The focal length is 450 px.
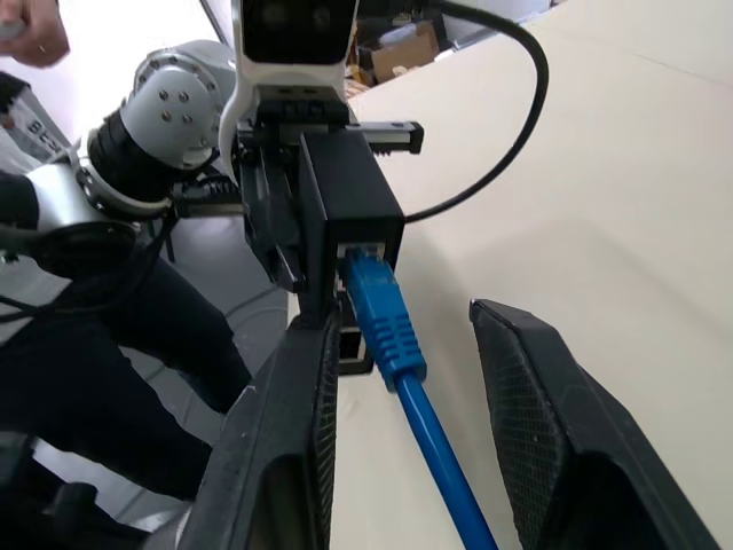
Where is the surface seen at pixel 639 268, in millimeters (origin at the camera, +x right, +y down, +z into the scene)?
(162, -4, 260)

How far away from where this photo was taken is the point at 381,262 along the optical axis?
112 millimetres

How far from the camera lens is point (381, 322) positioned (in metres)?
0.099

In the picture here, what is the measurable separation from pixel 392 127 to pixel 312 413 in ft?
0.486

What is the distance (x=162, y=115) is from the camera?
241mm

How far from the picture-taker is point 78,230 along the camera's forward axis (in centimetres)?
27.4

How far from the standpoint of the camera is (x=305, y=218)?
12.8cm

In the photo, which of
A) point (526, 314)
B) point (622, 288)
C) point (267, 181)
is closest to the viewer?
point (526, 314)

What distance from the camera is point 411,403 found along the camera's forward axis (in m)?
0.089

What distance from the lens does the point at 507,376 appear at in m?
0.077

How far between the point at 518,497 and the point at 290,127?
14.2 cm

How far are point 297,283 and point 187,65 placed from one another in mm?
167

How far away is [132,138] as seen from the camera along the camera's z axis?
9.88 inches

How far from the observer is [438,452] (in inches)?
3.20

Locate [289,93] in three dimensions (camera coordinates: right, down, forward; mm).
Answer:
(-28, -71, 175)

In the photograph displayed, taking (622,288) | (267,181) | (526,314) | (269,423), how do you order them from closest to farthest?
(269,423) → (526,314) → (267,181) → (622,288)

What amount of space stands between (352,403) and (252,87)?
0.593ft

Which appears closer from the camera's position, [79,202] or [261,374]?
[261,374]

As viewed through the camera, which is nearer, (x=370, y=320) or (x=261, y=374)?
(x=261, y=374)

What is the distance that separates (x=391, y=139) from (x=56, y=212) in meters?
0.211

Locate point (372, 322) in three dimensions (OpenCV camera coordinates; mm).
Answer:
(3, 10, 99)

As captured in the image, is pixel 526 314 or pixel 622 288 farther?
pixel 622 288

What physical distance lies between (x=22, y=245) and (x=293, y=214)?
226 millimetres
